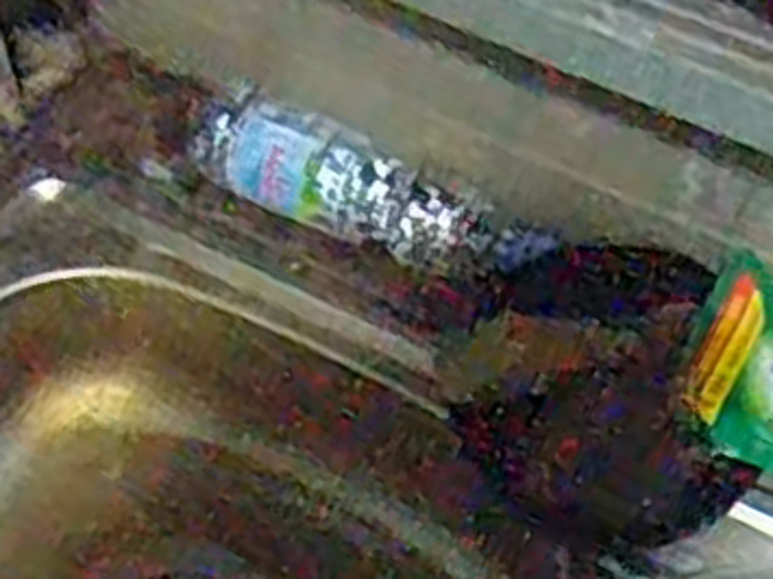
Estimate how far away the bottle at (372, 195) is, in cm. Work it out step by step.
Edges: (205, 110), (535, 256)
True size ≈ 22.1 cm
Size in pixels = √((535 − 205)² + (256 − 110)²) = 361 px
Focal length ≈ 1380 px
Distance = focal length × true size ÷ size in pixels = 1380 × 22.1 ÷ 361 = 84.5 cm
